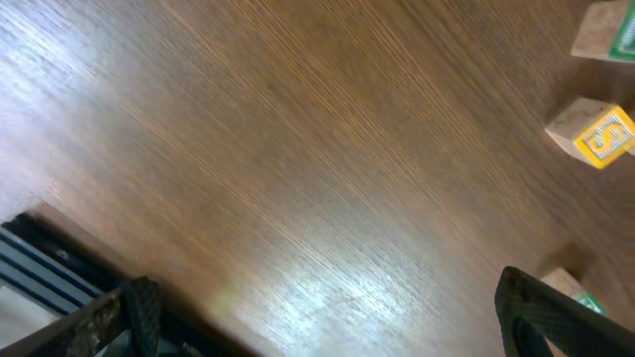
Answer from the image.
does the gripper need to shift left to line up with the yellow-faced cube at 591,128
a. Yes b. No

b. No

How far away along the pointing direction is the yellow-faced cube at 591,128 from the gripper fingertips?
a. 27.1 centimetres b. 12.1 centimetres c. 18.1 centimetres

b. 12.1 centimetres

